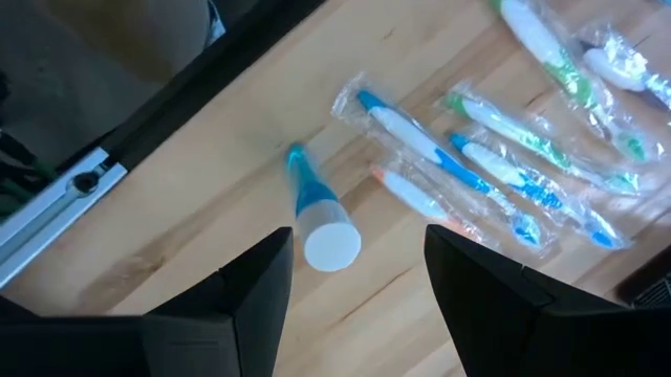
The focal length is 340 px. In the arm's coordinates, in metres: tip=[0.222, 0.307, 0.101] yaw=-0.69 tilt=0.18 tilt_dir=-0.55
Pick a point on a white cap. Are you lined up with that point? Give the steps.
White cap: pixel (319, 226)
Going straight down, the gripper lands at: (352, 218)
Error right in the picture ~ -0.013 m
Error up in the picture ~ 0.000 m
Picture right, in the arm's axes = (cos(yaw), sin(yaw)) = (cos(-0.69), sin(-0.69)) = (0.771, -0.637)
Picture up, in the arm's axes = (-sin(yaw), cos(yaw)) = (0.637, 0.771)
Move = error right * picture right + error up * picture up = -0.013 * (0.771, -0.637) + 0.000 * (0.637, 0.771) = (-0.010, 0.008) m
New position = tip + move = (0.222, 0.307) + (-0.010, 0.008) = (0.212, 0.315) m
Distance to move = sqrt((-0.010)**2 + 0.008**2) = 0.013 m
Lined up (within 0.02 m)? 0.013 < 0.02, so yes
